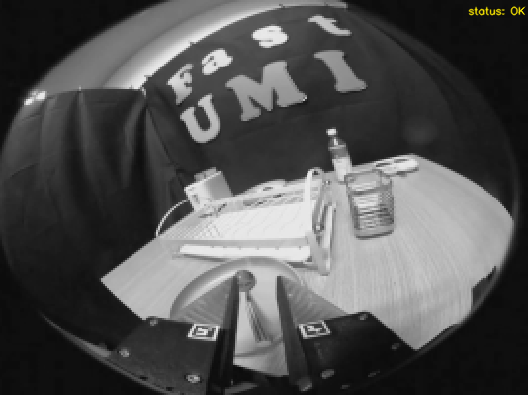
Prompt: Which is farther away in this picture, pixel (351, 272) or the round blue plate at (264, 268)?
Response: the round blue plate at (264, 268)

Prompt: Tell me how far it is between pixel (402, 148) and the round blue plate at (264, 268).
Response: 0.809 m

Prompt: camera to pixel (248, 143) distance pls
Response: 0.862 m

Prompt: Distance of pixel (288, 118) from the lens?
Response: 0.744 m

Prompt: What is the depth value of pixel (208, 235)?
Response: 0.470 m

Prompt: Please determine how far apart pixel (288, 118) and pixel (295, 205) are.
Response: 0.514 m

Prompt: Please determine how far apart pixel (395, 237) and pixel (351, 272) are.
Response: 0.100 m

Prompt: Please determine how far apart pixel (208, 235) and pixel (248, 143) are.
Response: 0.587 m

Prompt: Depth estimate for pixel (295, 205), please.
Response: 0.470 m

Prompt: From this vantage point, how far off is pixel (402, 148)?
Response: 0.601 m

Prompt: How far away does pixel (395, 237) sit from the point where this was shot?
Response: 0.217 m

